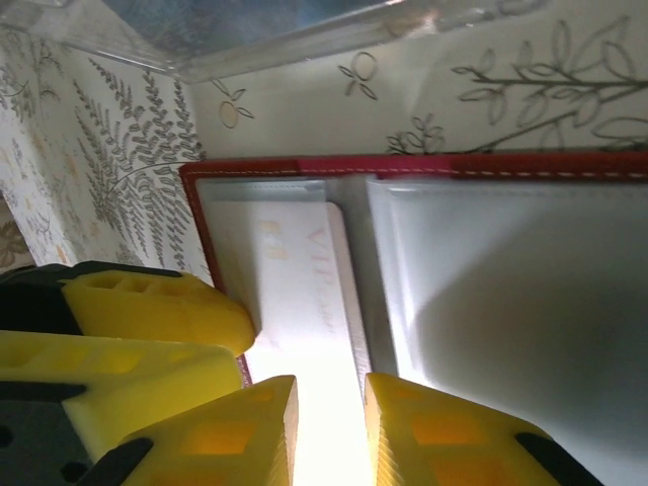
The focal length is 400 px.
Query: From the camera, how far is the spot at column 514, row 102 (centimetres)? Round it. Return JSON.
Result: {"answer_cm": 7}
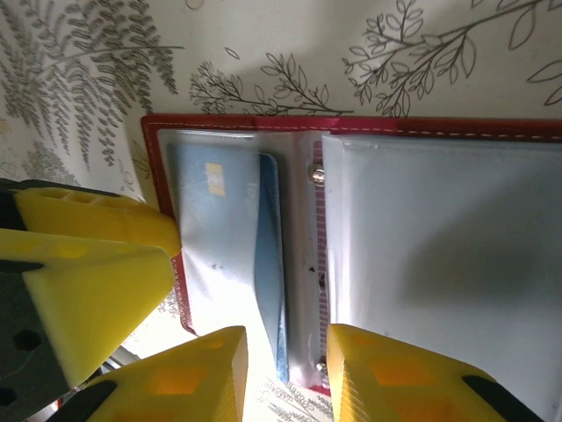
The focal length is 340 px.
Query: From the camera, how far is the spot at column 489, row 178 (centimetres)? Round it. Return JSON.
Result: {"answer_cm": 8}
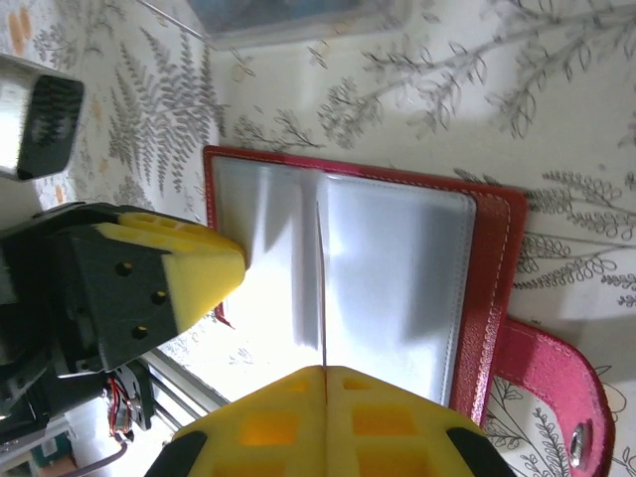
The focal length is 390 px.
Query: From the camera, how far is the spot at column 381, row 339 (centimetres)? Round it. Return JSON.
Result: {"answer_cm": 15}
